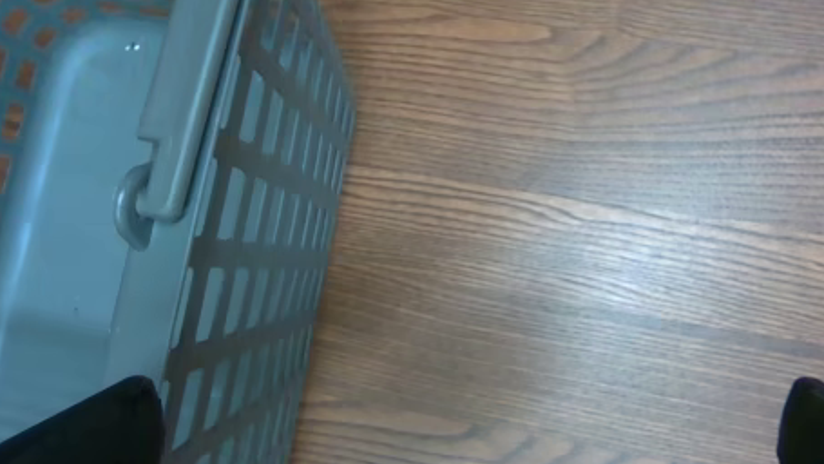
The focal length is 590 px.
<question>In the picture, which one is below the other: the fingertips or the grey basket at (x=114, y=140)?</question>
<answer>the fingertips</answer>
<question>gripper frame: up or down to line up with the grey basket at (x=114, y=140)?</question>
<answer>down</answer>
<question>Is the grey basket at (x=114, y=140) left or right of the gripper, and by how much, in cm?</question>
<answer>26.1cm to the left</answer>
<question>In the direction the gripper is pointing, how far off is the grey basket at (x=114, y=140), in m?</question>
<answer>0.344m</answer>
